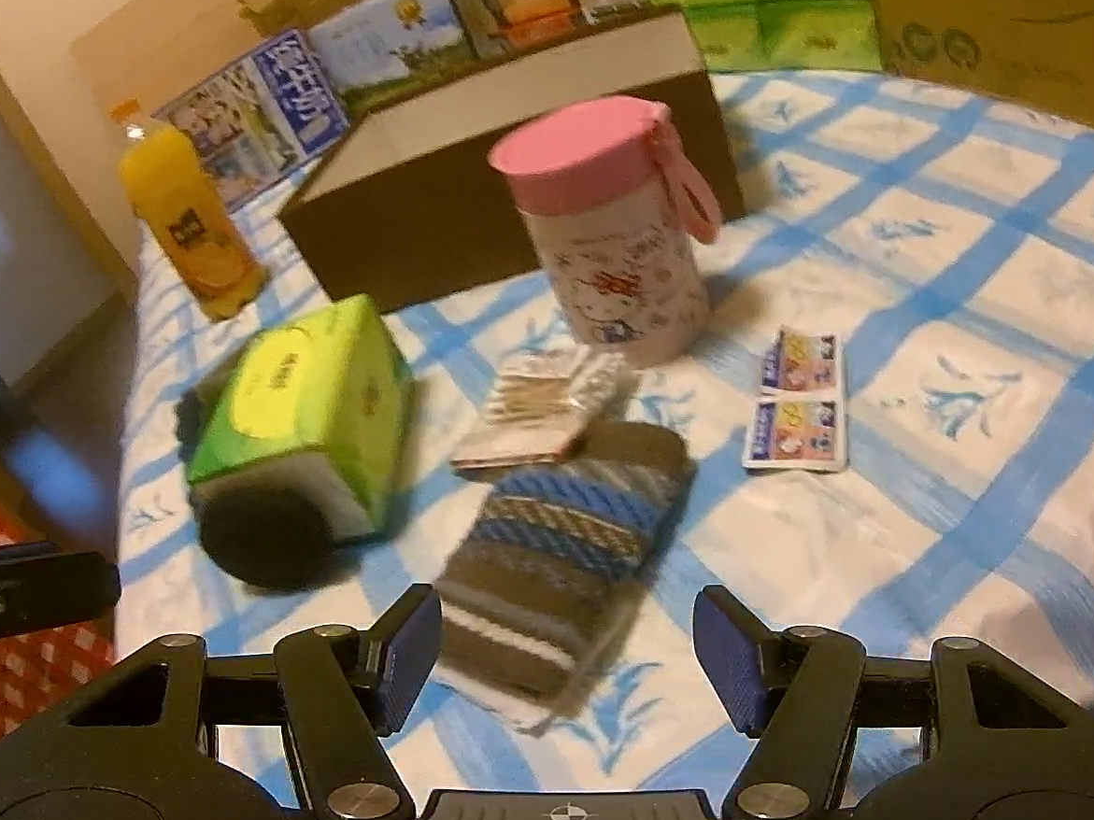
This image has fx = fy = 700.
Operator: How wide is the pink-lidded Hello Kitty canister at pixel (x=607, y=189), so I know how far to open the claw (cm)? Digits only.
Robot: 10
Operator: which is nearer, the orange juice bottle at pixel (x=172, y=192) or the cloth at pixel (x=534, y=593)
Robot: cloth
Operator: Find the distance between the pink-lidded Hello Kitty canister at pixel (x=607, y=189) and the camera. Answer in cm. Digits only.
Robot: 33
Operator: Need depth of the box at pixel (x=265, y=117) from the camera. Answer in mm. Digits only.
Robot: 987
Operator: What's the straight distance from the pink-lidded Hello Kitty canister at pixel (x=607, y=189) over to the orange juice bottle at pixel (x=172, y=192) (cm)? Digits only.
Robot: 54
